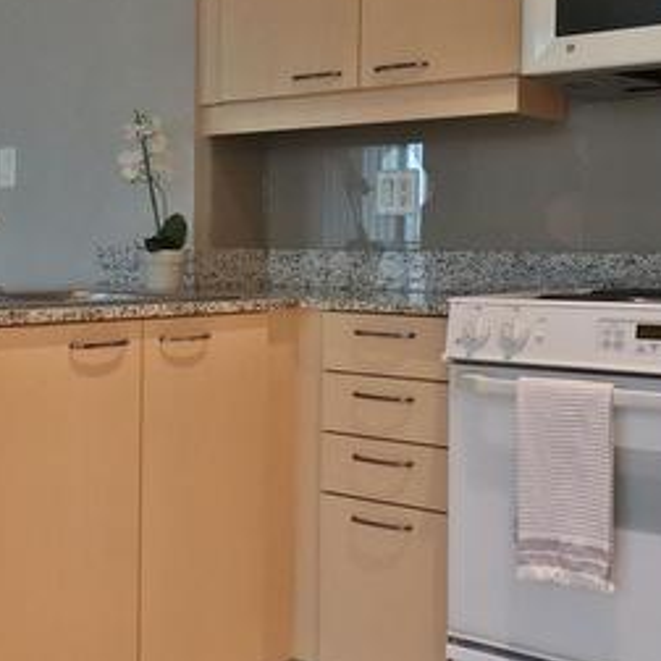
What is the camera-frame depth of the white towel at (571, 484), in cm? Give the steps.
Edge pixels: (565, 380), (564, 584)
True size across the line of sight ~ 35.0 cm
Apparent size = sqrt((565 - 564)**2 + (584 - 380)**2) = 204 px
Focal length ~ 1110 px
Depth = focal length * true size / apparent size = 1110 * 35.0 / 204 = 190.4 cm
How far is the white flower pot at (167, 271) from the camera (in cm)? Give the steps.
Edge pixels: (165, 249), (165, 293)
True size across the line of sight ~ 10.9 cm
Apparent size = 293 - 249 = 44 px
Depth = focal length * true size / apparent size = 1110 * 10.9 / 44 = 275.0 cm
